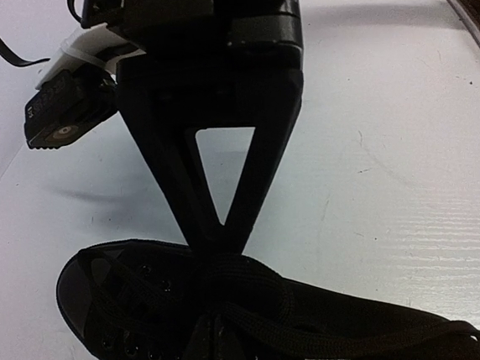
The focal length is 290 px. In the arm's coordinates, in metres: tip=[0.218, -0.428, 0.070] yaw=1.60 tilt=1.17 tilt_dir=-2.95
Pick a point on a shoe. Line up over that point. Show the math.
Shoe: pixel (167, 315)
Where the gripper would land: (260, 343)
Gap right in the image ~ -0.033 m
Gap up in the image ~ 0.009 m
Image right, in the arm's axes = (cos(yaw), sin(yaw)) = (cos(1.60), sin(1.60)) = (-0.029, 1.000)
Image up, in the arm's axes = (-sin(yaw), cos(yaw)) = (-1.000, -0.029)
Move = gap right * image right + gap up * image up = -0.033 * (-0.029, 1.000) + 0.009 * (-1.000, -0.029) = (-0.008, -0.033) m
New position = tip + move = (0.218, -0.428) + (-0.008, -0.033) = (0.210, -0.461) m
Distance to move = sqrt((-0.008)**2 + (-0.033)**2) = 0.034 m
Lined up before moving (within 0.02 m)? 0.034 >= 0.02, so no
